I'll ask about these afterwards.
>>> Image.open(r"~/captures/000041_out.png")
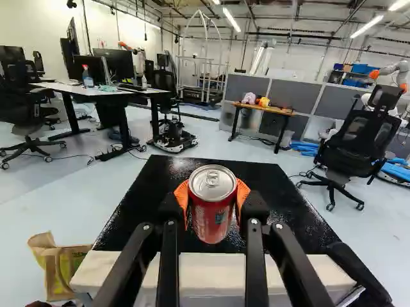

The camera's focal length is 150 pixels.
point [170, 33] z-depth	6.7 m
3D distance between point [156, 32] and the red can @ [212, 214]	9.6 m
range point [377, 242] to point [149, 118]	4.2 m
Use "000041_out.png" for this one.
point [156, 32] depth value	7.1 m
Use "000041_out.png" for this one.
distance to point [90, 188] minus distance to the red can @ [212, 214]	1.3 m
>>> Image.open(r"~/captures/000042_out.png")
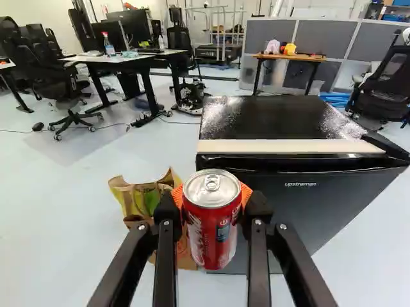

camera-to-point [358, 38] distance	2.2 m
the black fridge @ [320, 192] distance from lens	0.4 m
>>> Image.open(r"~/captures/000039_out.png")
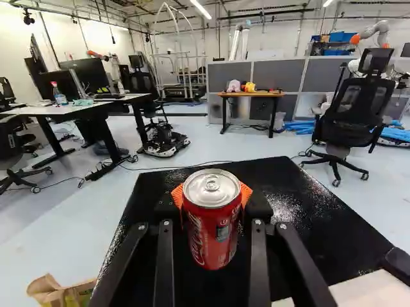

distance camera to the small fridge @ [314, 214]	0.3 m
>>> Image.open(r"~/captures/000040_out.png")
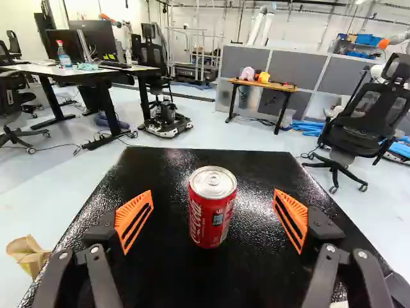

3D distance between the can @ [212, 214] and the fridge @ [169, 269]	0.1 m
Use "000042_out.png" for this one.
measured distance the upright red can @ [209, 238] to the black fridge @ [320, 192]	0.3 m
